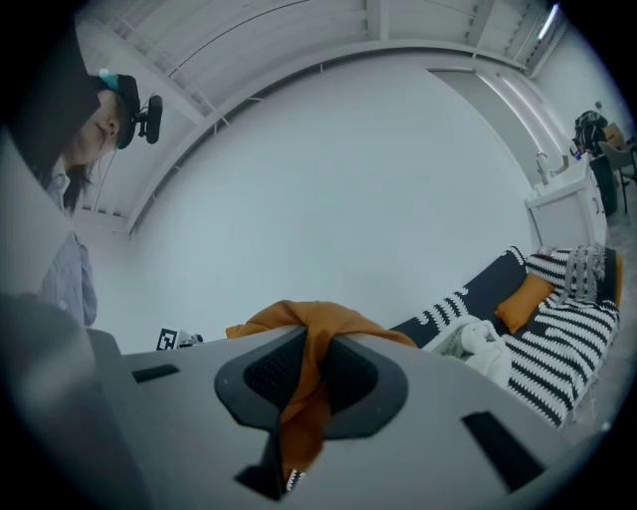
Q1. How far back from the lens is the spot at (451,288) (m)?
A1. 0.630 m

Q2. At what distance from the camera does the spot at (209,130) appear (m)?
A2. 1.043 m

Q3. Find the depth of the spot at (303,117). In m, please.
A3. 0.892 m

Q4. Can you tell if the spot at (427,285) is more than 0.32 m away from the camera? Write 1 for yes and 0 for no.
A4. 1

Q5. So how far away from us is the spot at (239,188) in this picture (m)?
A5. 0.943 m

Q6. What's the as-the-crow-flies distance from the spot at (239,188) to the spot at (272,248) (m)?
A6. 0.525 m

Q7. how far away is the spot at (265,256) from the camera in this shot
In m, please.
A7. 0.853 m

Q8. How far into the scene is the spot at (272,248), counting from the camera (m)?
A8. 0.847 m

